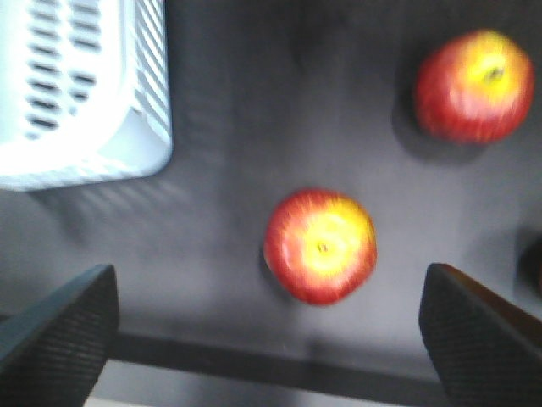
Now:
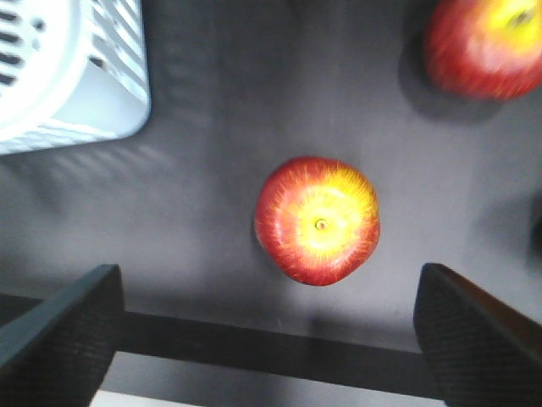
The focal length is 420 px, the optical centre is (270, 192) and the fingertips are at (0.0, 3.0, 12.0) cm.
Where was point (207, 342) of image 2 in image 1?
[214, 360]
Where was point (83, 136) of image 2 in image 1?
[112, 173]
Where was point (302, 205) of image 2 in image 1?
[307, 230]
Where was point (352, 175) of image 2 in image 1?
[351, 204]
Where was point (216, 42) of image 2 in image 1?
[231, 93]
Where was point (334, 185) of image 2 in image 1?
[335, 212]
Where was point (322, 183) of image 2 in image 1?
[324, 210]
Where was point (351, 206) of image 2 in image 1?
[350, 231]
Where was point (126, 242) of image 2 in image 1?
[142, 268]
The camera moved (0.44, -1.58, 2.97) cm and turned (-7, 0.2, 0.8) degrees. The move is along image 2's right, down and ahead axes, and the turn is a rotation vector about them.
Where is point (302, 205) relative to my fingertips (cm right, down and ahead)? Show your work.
In image 1: (307, 230)
Lens distortion: small
Corrected for the turn = (307, 230) rotated by (7, -0.2, -0.8) degrees = (306, 178)
Shift in y = 178 − 205 = -27 px
Pixels from centre = 178 − 192 = -14 px
Depth = (focal length × move down − pixels from centre × move ahead) ÷ shift = (420 × (-1.58) − (-14) × 2.97) ÷ (-27) = (-663.6 − (-41.58)) ÷ (-27) = -622.02 ÷ (-27) = 23.0 cm
Right of the camera = (x − centre x) × depth ÷ focal length = (302 − 270) × 23.0 ÷ 420 = 1.8 cm
Down from the camera = (y − centre y) × depth ÷ focal length = (205 − 192) × 23.0 ÷ 420 = 0.7 cm
Offset = (right, down, depth) − fingertips = (1.8, 0.7, 23.0) − (0.0, 3.0, 12.0) = (1.8, -2.3, 11.0) cm
Between the fingers? no
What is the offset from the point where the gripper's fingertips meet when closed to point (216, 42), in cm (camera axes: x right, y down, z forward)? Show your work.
In image 1: (231, 93)
Lens distortion: small
Corrected for the turn = (231, 93) rotated by (7, -0.2, -0.8) degrees = (226, 37)
Shift in x = 226 − 216 = 10 px
Pixels from centre = 226 − 270 = -44 px
Depth = (focal length × move right − pixels from centre × move ahead) ÷ shift = (420 × 0.44 − (-44) × 2.97) ÷ 10 = (184.8 − (-130.68)) ÷ 10 = 315.48 ÷ 10 = 31.5 cm
Right of the camera = (x − centre x) × depth ÷ focal length = (216 − 270) × 31.5 ÷ 420 = -4.0 cm
Down from the camera = (y − centre y) × depth ÷ focal length = (42 − 192) × 31.5 ÷ 420 = -11.2 cm
Offset = (right, down, depth) − fingertips = (-4.0, -11.2, 31.5) − (0.0, 3.0, 12.0) = (-4.0, -14.2, 19.5) cm
Between the fingers? no
